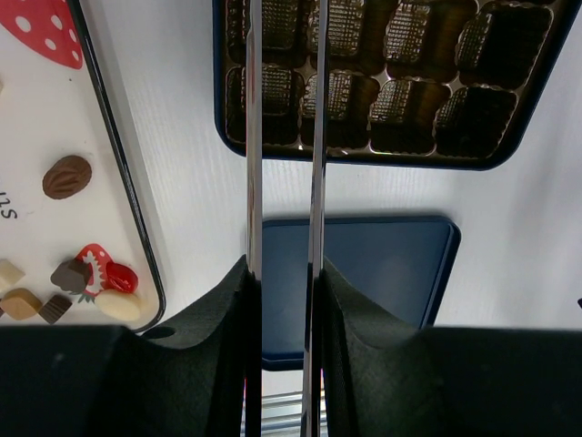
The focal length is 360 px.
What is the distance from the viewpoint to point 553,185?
0.988 ft

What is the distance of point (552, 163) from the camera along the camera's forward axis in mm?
290

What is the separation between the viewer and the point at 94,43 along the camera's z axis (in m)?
0.218

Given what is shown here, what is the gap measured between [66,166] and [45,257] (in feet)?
0.316

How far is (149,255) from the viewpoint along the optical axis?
28.4 centimetres

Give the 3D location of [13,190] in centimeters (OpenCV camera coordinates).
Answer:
(-20.6, -2.2, 26.1)

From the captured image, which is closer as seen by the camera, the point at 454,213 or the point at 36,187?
the point at 36,187

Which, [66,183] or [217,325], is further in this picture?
[66,183]

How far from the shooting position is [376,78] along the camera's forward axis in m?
0.194

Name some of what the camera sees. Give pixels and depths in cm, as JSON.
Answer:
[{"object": "dark oval chocolate", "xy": [67, 177], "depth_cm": 24.6}, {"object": "dark-blue box", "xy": [365, 156], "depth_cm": 21.7}, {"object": "strawberry-print tray", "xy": [135, 228], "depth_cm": 28.5}]

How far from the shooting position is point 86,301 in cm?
32.1

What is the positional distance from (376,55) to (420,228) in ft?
0.522

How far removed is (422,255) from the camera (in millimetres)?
328

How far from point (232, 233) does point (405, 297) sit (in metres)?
0.183

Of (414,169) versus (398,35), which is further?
(414,169)

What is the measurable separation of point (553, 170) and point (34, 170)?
406mm

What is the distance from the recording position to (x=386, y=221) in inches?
11.89

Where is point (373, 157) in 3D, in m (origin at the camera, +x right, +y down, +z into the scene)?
(0.050, -0.039, 0.217)
